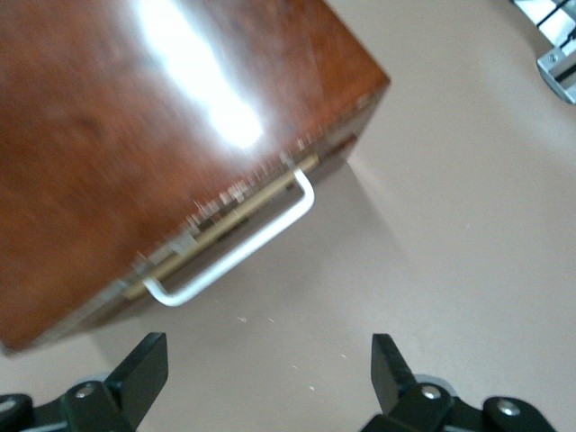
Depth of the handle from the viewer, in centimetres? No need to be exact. 31 cm
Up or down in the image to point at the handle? up
